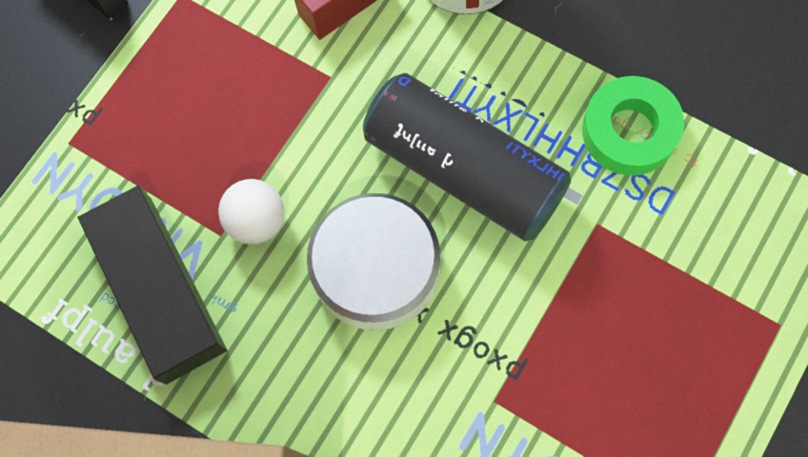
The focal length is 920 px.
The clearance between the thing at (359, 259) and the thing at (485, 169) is 21 millimeters.
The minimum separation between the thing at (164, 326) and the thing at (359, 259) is 68 millimeters.
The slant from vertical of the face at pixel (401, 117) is 70°.
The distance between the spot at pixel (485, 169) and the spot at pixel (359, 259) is 97 millimeters.
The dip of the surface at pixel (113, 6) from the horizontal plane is 90°.
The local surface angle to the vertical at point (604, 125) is 90°.
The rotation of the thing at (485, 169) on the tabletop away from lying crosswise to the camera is 35°.
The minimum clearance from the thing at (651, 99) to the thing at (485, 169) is 30 millimeters.
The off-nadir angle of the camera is 17°.
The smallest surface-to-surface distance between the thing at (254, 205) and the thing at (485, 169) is 67 millimeters.
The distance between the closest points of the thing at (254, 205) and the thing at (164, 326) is 35 millimeters.
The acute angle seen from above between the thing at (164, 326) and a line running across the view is 61°.
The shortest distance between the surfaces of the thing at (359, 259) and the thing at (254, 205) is 24 millimeters.
